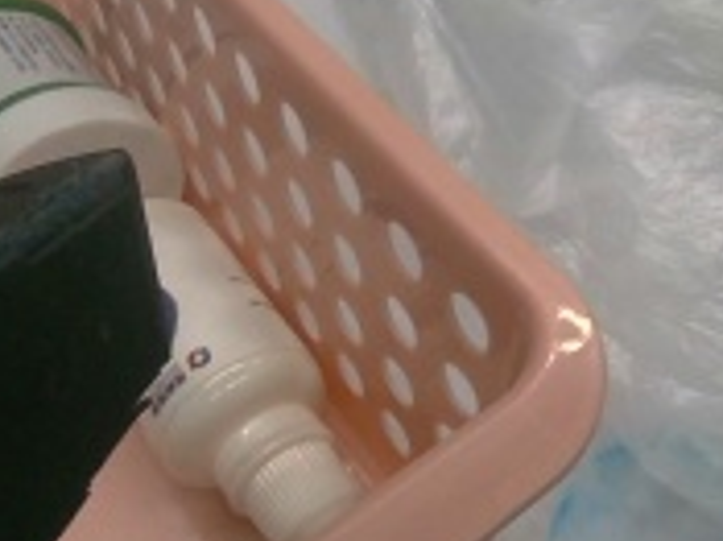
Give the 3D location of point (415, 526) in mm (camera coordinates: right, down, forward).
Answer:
(5, 24, 86)

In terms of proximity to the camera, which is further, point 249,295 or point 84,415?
point 249,295

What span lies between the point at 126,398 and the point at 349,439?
9.6 cm

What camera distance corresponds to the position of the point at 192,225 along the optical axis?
7.26 inches

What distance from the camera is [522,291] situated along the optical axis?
103 mm

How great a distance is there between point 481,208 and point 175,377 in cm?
7.1

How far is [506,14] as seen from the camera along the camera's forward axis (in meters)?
0.273

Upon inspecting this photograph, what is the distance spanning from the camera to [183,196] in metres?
0.215

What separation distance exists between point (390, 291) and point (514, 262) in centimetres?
3.4

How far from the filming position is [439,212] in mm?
113

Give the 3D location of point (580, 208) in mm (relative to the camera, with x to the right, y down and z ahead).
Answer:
(55, -16, 222)

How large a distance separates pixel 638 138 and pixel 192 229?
0.123m

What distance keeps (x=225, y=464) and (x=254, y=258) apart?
0.154ft

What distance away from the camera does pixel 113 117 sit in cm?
19.1

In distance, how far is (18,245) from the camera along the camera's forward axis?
74 millimetres

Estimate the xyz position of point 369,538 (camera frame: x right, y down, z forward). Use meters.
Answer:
(0.001, 0.025, 0.086)

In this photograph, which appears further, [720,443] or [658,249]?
[658,249]

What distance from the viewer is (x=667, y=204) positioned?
0.724ft

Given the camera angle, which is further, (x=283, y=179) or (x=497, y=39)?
(x=497, y=39)

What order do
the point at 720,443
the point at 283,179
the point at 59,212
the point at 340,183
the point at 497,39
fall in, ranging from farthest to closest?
the point at 497,39 → the point at 720,443 → the point at 283,179 → the point at 340,183 → the point at 59,212

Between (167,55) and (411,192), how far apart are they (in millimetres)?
85

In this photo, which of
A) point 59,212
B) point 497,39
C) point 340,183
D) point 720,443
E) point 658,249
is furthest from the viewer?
point 497,39

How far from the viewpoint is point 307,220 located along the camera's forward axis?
0.156m
